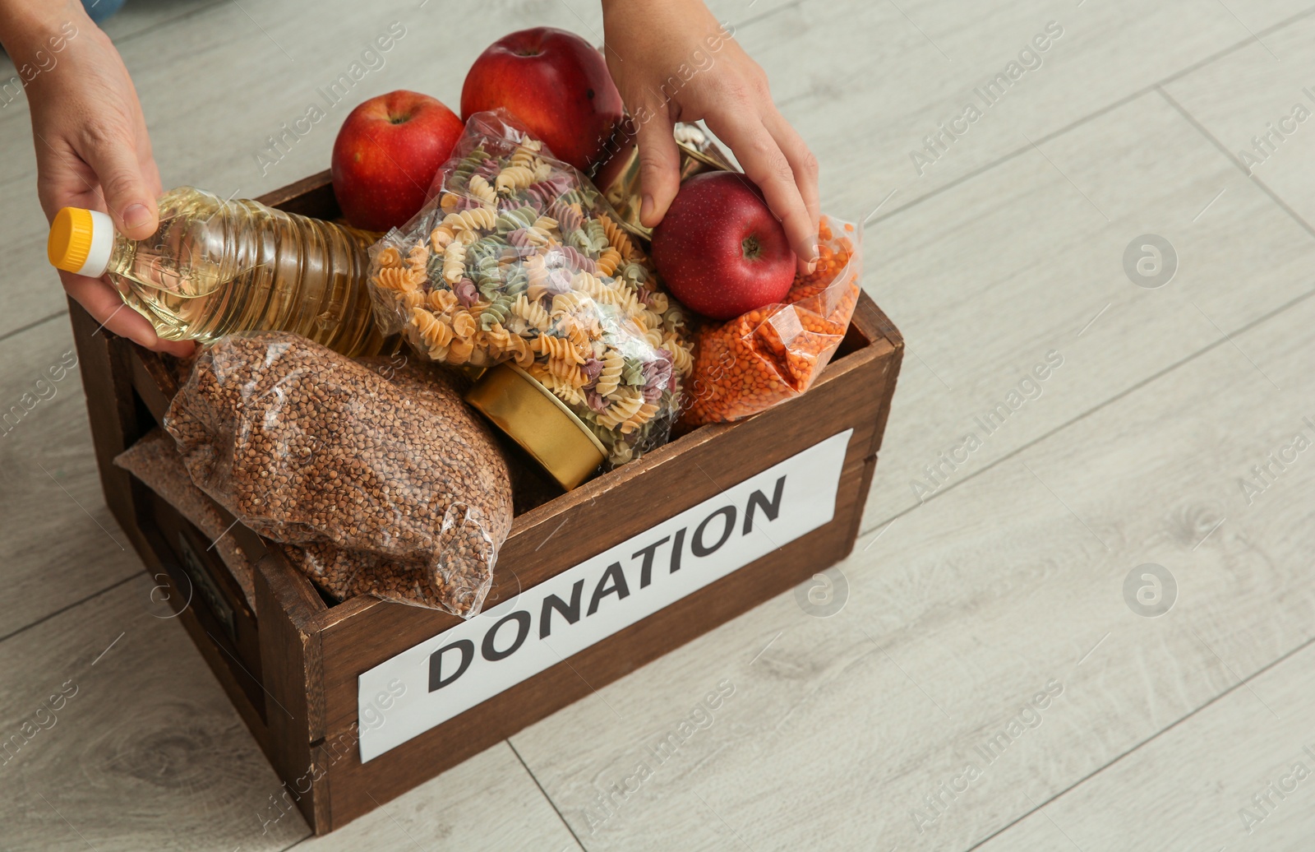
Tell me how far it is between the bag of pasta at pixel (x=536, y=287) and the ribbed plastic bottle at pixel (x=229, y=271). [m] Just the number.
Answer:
0.159
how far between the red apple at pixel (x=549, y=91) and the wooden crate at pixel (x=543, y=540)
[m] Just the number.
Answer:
0.248
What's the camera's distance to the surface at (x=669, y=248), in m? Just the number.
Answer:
1.087
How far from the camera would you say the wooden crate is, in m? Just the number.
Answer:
1.055
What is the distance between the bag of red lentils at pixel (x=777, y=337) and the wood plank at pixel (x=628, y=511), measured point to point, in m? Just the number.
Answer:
0.120
